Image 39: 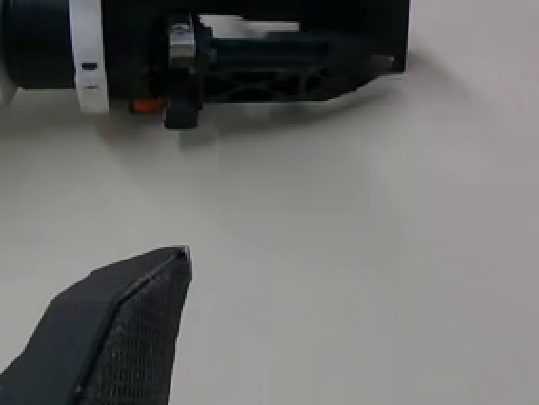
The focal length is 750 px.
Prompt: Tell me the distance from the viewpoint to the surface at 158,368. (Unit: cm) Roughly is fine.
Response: Estimated at 9 centimetres.

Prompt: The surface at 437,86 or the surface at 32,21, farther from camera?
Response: It would be the surface at 437,86.

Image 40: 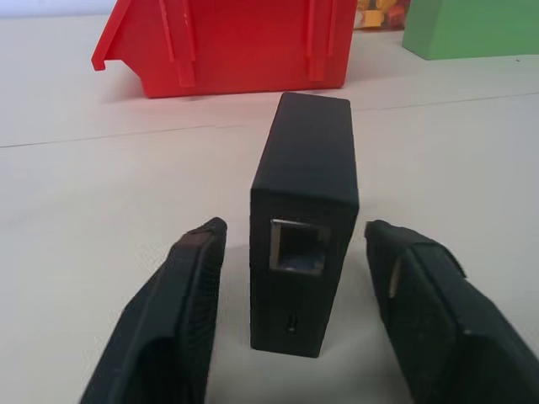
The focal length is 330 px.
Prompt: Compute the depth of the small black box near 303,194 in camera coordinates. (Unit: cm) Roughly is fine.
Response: Maybe 7 centimetres.

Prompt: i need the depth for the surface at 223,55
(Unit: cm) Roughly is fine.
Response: Approximately 23 centimetres.

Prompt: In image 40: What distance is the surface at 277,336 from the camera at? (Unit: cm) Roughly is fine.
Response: The camera is 9 centimetres from the surface at 277,336.

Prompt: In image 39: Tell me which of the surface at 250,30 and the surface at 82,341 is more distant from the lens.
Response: That would be the surface at 250,30.

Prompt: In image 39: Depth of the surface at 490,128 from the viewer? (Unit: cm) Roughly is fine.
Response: 29 centimetres from the camera.

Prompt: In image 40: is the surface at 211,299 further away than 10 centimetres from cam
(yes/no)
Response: No.

